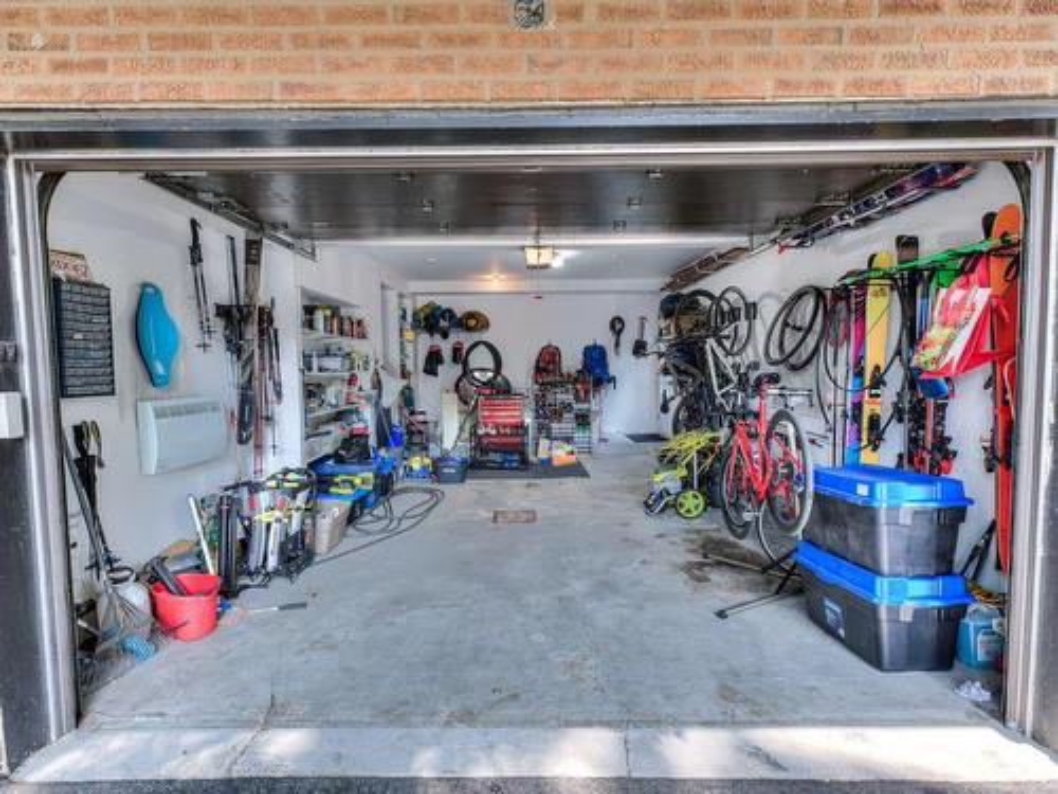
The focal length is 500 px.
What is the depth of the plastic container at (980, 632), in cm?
221.5
